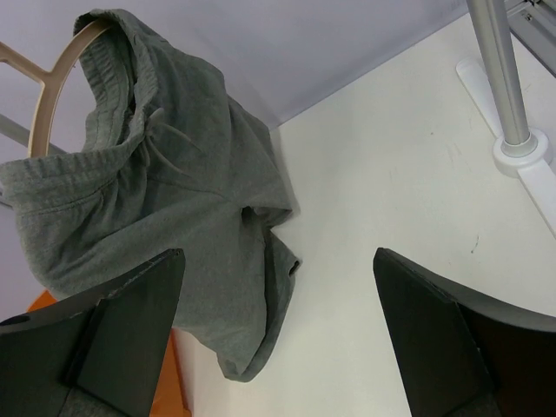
camera to point <496, 208> distance pls
=> 40.9 cm
Let me check the distance from point <496, 208> to the shorts at <166, 218>.
=> 39.1 cm
depth check: point <49, 190> beyond the shorts at <166, 218>? (yes/no)
=> No
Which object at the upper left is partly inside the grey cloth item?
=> A light wooden hanger is partly inside the grey cloth item.
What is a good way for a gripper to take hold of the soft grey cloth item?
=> Pinch a fold gently
If you stretched a string from point <49, 190> straight to point <279, 57>, how long would it be?
=> 49.0 cm
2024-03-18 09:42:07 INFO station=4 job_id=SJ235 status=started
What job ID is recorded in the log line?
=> The job ID recorded in the log line is SJ235.
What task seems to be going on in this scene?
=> Handling clothes on a hanger
